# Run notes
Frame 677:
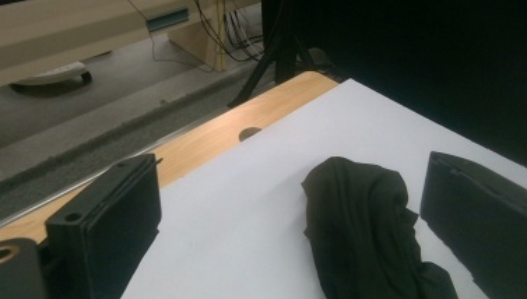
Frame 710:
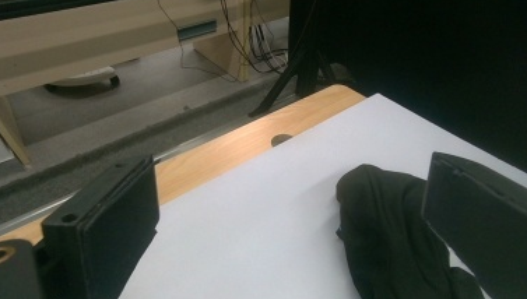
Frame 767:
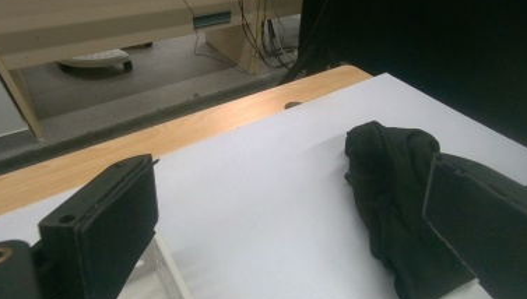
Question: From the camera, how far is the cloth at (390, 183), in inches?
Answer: Somewhere near 12.6 in.

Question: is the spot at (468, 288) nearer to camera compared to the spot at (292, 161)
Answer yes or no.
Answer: Yes.

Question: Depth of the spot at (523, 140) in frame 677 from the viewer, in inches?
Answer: I'd say 36.1 in.

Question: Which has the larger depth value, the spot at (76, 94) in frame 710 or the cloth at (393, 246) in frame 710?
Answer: the spot at (76, 94) in frame 710

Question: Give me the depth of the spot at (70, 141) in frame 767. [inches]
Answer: About 51.6 in from the camera.

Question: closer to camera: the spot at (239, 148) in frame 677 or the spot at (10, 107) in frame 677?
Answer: Looks like the spot at (239, 148) in frame 677.

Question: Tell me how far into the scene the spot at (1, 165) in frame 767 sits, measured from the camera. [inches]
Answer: I'd say 46.4 in.

